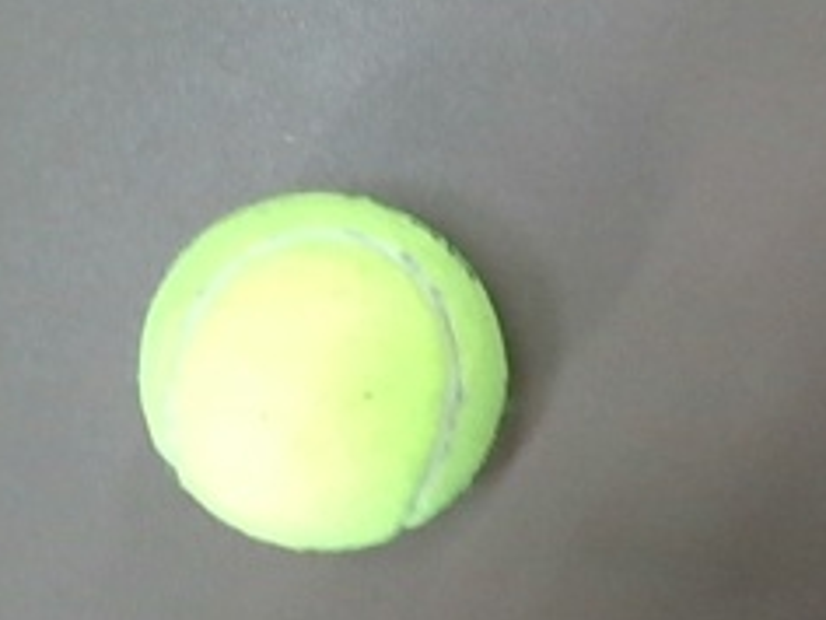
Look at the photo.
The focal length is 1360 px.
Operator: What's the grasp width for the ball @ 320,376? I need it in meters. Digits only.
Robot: 0.065
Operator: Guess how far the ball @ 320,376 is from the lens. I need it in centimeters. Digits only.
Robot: 22.8
